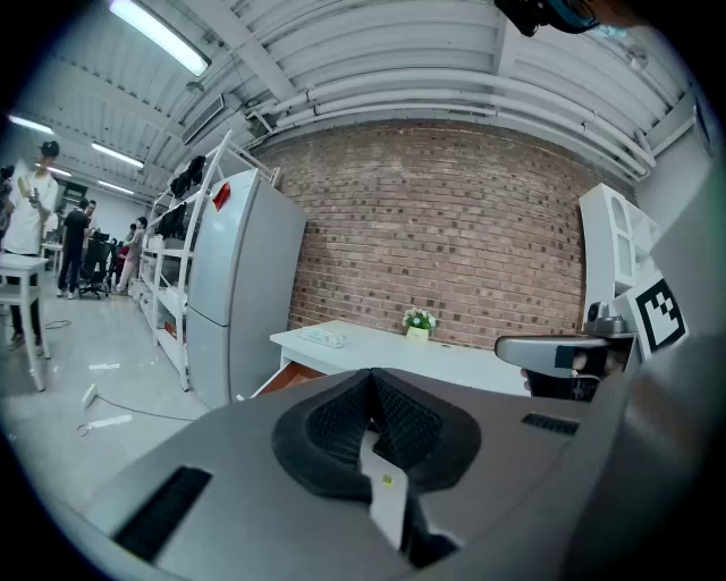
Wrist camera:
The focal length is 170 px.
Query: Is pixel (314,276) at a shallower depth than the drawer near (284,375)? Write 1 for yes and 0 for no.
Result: 0
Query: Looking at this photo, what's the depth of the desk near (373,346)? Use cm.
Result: 76.2
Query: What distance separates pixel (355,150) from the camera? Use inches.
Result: 47.8
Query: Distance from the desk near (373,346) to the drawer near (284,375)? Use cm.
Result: 41.9
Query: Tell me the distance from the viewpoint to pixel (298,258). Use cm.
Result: 129.8
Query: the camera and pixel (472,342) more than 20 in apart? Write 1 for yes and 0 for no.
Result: 1
